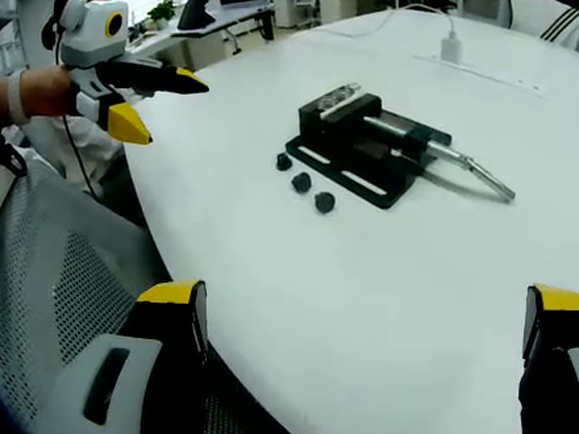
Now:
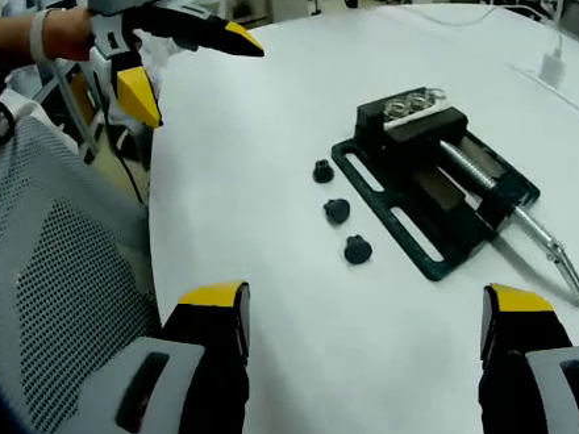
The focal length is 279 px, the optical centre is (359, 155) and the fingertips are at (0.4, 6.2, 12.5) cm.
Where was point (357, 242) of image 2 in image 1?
[323, 196]
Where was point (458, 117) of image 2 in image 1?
[373, 99]
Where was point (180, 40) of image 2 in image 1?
[139, 88]
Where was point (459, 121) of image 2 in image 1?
[375, 101]
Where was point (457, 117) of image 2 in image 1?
[372, 99]
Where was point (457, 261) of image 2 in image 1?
[398, 191]
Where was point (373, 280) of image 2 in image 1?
[339, 220]
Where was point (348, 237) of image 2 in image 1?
[314, 195]
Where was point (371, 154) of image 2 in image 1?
[315, 141]
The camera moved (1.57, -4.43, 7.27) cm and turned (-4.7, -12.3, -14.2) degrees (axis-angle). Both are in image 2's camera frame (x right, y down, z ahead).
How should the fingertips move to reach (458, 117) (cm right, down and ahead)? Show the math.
In image 1: (373, 99)
Lens distortion: small
Without the rotation = (373, 99) rotated by (4.7, 12.3, 14.2) degrees = (452, 85)
Shift in y = 85 − 117 = -32 px
Pixels from centre = 85 − 155 = -70 px
Depth = (focal length × move down − pixels from centre × move ahead) / shift = (279 × (-4.43) − (-70) × 7.27) / (-32) = (-1235.97 − (-508.9)) / (-32) = -727.07 / (-32) = 22.7 cm
Right of the camera ≈ 8.5 cm
Down from the camera ≈ -3.2 cm
Offset = (right, down, depth) − fingertips = (8.5, -3.2, 22.7) − (0.4, 6.2, 12.5) = (8.1, -9.4, 10.2) cm
Is that point where the fingertips would close? no
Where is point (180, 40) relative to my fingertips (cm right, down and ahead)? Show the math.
In image 1: (139, 88)
Lens distortion: too large to triangulate
Estimated depth ≈ 21.5 cm
Right of the camera ≈ -17.4 cm
Down from the camera ≈ -11.2 cm
Offset = (right, down, depth) − fingertips = (-17.4, -11.2, 21.5) − (0.4, 6.2, 12.5) = (-17.8, -17.4, 9.0) cm
Is that point where the fingertips would close? no
